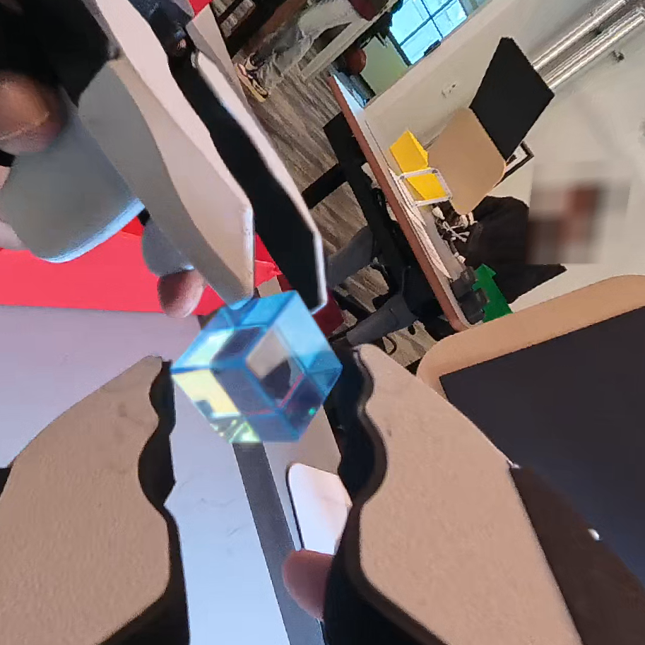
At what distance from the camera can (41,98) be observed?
133 mm

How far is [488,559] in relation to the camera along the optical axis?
75 mm

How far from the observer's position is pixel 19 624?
2.37 inches

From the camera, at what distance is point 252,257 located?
0.432 ft

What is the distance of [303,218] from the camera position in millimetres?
175

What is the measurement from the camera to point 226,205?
129 millimetres

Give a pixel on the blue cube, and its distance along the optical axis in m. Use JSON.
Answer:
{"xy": [256, 377], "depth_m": 0.117}

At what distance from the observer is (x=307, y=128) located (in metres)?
5.15
